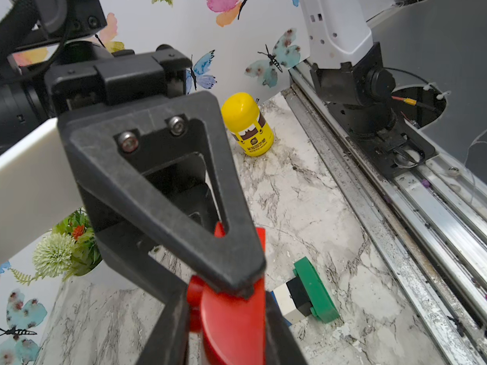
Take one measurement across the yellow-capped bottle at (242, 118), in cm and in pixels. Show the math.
True span ≈ 13.0 cm
Edge pixels: (230, 96), (263, 153)
Span in the image = √((263 − 230)² + (153 − 96)²) = 66 px
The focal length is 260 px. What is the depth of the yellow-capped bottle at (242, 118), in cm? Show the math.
Distance = focal length × true span ÷ span in the image = 260 × 13.0 ÷ 66 = 51.2 cm
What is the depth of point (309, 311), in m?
0.32
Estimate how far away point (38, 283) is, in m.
0.63
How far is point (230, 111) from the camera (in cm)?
51.5
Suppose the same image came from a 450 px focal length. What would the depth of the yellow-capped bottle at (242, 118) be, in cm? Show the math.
Distance = focal length × true span ÷ span in the image = 450 × 13.0 ÷ 66 = 88.6 cm
